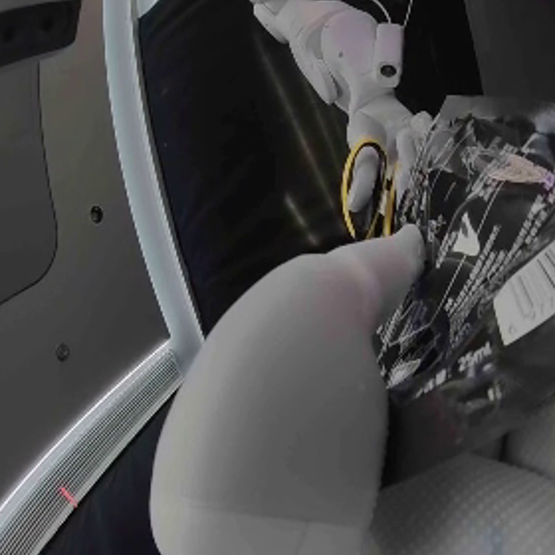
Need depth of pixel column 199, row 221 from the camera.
The depth is 146.4 cm.
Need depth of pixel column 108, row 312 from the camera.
The depth is 127.3 cm.
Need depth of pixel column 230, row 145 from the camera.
The depth is 133.9 cm.
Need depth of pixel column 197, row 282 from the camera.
The depth is 156.2 cm.
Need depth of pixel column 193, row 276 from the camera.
The depth is 156.0 cm.
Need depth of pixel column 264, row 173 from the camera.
The depth is 131.8 cm.
